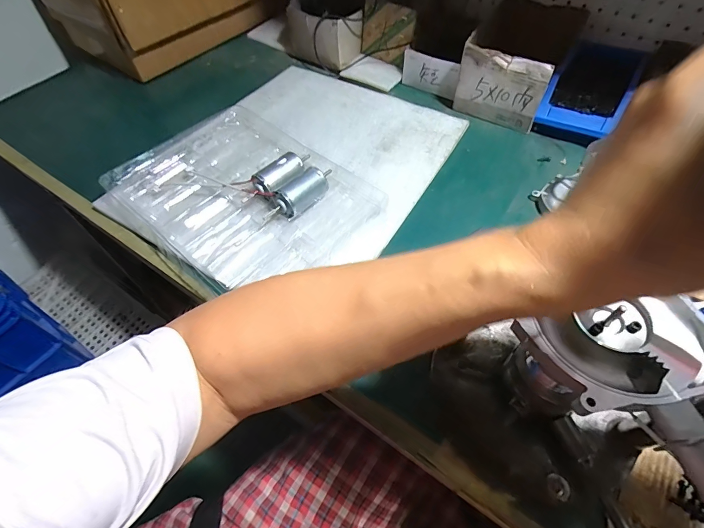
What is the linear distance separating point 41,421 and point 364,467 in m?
0.340

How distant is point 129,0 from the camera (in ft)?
2.252

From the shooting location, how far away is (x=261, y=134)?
0.628 metres

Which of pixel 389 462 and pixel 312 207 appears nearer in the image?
pixel 389 462

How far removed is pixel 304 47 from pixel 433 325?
2.494ft

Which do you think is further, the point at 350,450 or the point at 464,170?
the point at 464,170

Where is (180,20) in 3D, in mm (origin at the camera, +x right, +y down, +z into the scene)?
(-368, -525, 791)

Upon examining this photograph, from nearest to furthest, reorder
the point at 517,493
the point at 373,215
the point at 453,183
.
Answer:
the point at 517,493, the point at 373,215, the point at 453,183

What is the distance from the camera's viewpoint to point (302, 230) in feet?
1.614

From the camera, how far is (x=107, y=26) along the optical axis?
2.248 feet

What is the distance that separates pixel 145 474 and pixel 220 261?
1.036 feet

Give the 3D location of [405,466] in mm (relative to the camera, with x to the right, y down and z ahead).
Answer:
(62, 234, 426)

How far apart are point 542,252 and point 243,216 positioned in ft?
1.452

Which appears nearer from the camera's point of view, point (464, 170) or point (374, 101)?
point (464, 170)

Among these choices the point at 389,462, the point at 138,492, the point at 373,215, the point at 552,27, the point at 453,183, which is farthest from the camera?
the point at 552,27

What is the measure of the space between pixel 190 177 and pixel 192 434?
45.5cm

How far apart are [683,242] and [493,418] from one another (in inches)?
10.74

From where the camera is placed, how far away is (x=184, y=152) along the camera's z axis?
617mm

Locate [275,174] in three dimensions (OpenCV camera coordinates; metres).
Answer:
(-0.109, -0.129, 0.526)

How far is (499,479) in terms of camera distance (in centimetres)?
33.7

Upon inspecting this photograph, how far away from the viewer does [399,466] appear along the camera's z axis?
424 millimetres

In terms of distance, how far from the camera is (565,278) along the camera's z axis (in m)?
0.150

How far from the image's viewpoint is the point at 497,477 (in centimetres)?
33.8
